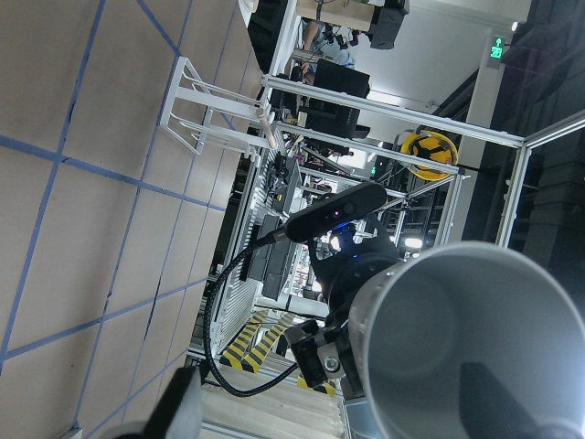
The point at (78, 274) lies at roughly 0.61 metres from the camera.
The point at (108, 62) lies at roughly 0.54 metres from the camera.
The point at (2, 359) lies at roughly 0.49 metres from the camera.
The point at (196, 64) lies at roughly 0.83 metres from the camera.
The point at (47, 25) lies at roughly 0.42 metres from the camera.
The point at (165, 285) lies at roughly 1.01 metres from the camera.
